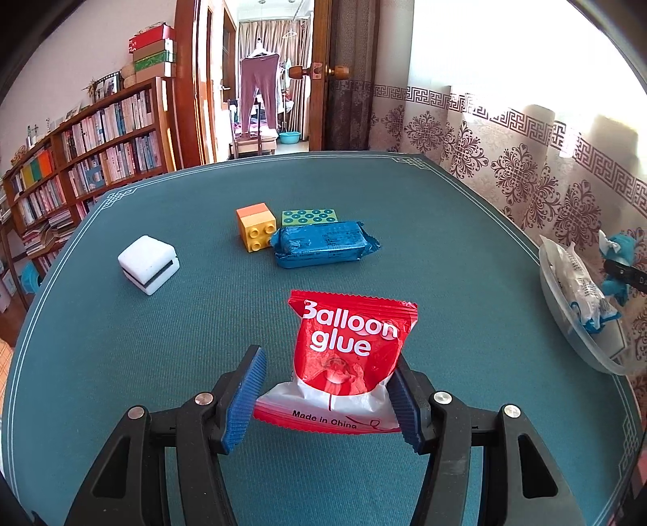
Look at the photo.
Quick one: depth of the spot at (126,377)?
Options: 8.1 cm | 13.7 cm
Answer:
13.7 cm
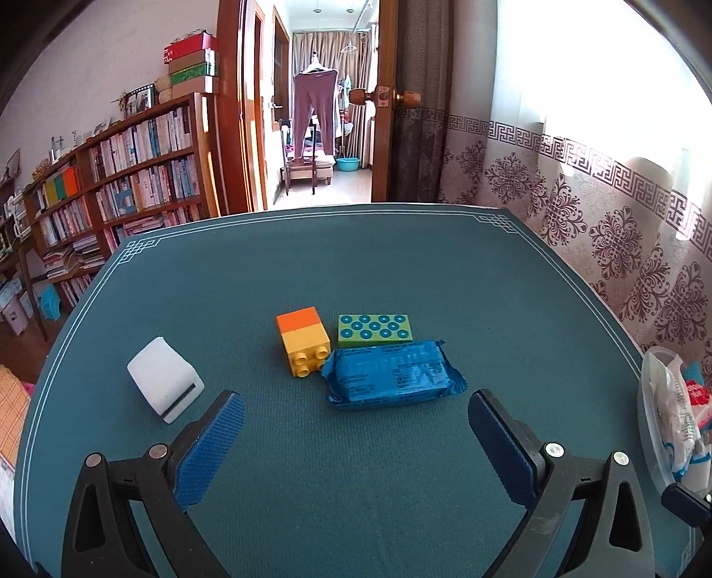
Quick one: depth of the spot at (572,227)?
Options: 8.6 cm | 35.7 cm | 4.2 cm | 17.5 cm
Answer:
35.7 cm
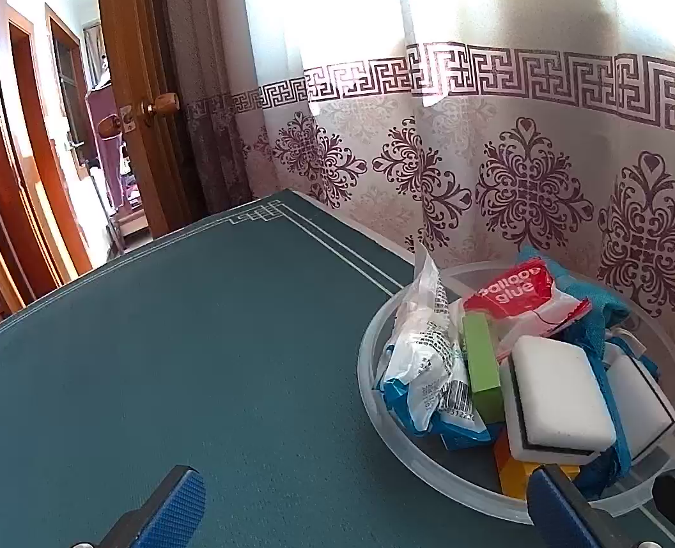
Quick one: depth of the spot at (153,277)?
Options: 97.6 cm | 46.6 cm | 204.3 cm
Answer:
46.6 cm
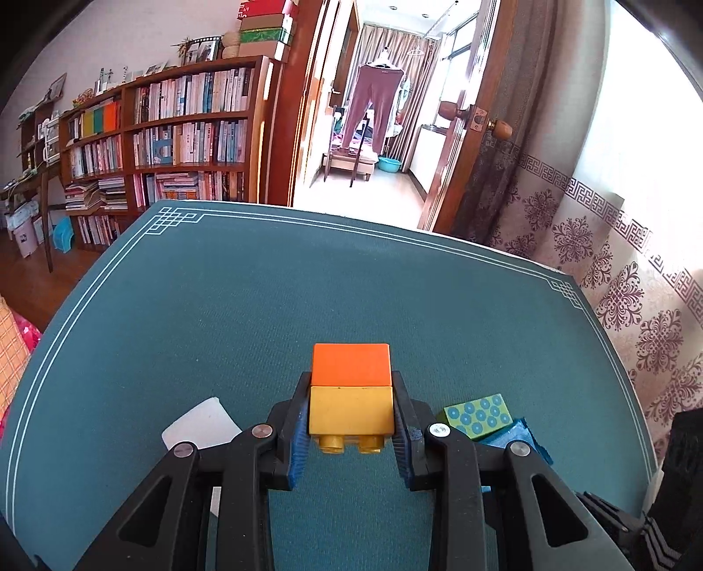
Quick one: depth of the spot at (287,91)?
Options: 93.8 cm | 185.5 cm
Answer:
93.8 cm
